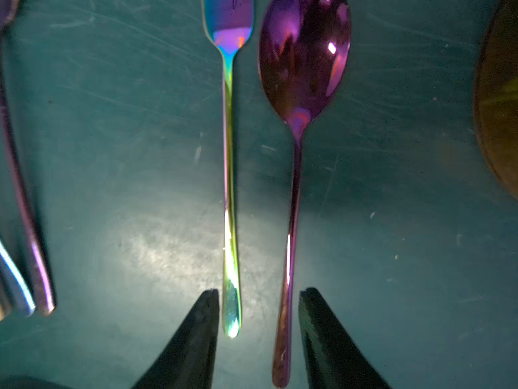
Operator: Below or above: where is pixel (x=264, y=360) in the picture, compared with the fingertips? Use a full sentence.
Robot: Pixel (x=264, y=360) appears below the fingertips in the picture.
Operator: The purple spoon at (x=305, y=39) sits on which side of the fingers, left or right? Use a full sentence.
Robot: Horizontally, the purple spoon at (x=305, y=39) is offset from the gripper to the right.
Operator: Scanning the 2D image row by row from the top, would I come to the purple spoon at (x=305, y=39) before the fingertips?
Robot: Yes.
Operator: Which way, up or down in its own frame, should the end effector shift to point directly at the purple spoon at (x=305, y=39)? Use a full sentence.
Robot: In the tool frame, the vertical direction toward the purple spoon at (x=305, y=39) is up.
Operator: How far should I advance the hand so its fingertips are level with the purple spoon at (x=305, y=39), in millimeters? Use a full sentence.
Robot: Along the tool axis, the purple spoon at (x=305, y=39) sits beyond the tool tip by 55 millimeters.
